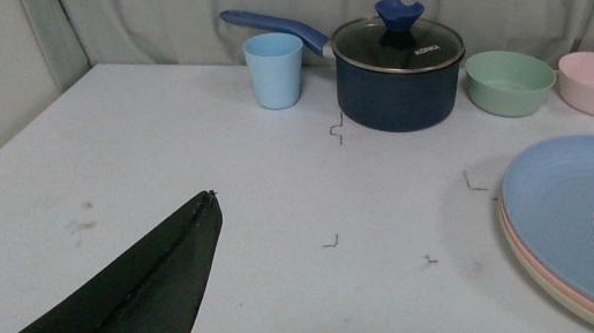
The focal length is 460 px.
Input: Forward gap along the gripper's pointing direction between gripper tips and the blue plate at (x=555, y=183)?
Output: I'd say 11.5 inches.
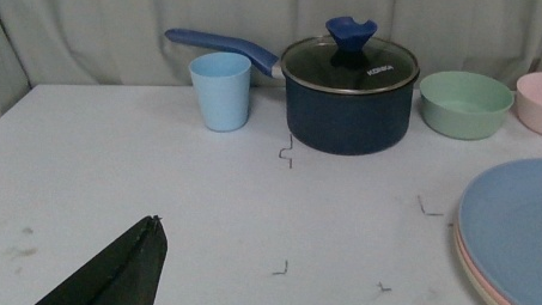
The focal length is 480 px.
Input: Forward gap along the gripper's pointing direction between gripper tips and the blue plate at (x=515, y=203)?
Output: I'd say 11.8 inches.
